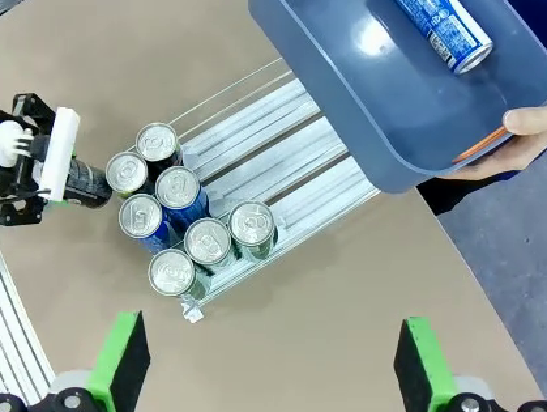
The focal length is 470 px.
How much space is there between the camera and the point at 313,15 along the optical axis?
1.586ft

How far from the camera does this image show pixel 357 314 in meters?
0.63

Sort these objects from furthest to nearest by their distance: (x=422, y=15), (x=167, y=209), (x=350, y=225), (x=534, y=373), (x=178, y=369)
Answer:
(x=534, y=373), (x=350, y=225), (x=178, y=369), (x=167, y=209), (x=422, y=15)

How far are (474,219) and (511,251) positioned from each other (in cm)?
18.7

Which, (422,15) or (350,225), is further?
(350,225)

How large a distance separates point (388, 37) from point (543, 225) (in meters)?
1.45

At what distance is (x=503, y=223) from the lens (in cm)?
159.1

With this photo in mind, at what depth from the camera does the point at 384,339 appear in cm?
62.3

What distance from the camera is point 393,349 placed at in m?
0.62

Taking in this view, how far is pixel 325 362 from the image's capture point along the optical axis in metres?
0.61

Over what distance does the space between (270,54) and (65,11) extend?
0.40 metres

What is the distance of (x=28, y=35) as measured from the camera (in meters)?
0.75

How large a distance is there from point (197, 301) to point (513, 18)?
514 mm

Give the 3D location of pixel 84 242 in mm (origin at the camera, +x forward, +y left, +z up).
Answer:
(658, 279, -55)

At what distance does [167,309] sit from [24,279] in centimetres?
23.4

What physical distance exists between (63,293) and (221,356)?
25.0 cm

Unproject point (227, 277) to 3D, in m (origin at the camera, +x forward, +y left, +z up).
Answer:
(0.635, 0.062, -0.098)

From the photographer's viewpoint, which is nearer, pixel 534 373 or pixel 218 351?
pixel 218 351

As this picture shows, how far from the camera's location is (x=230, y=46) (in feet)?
2.42

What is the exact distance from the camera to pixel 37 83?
2.385 feet

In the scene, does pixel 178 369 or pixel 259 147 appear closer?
pixel 178 369

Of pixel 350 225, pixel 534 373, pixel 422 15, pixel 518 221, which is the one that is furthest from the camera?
pixel 518 221

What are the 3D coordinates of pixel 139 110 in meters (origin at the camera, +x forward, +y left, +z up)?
(0.711, 0.211, 0.150)
